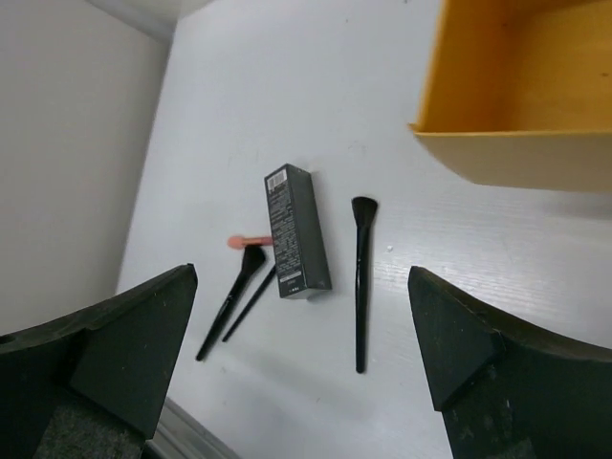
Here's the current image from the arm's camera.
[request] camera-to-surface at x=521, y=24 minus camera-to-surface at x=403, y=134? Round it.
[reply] -6 inches.
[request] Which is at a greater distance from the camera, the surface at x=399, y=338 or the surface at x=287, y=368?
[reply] The surface at x=287, y=368.
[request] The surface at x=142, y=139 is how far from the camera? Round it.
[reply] 33 inches.
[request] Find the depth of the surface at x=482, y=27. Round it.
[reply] 8 inches.
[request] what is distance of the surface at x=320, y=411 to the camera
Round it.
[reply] 15 inches.
